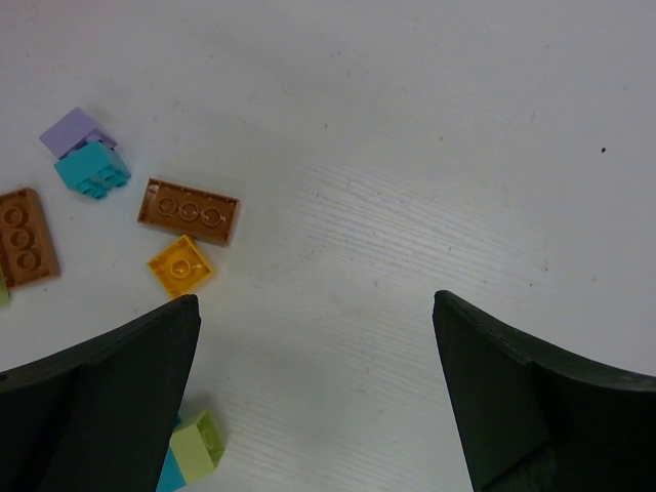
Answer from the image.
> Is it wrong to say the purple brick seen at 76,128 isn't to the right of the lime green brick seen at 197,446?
no
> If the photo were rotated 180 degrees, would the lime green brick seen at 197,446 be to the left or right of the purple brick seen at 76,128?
left
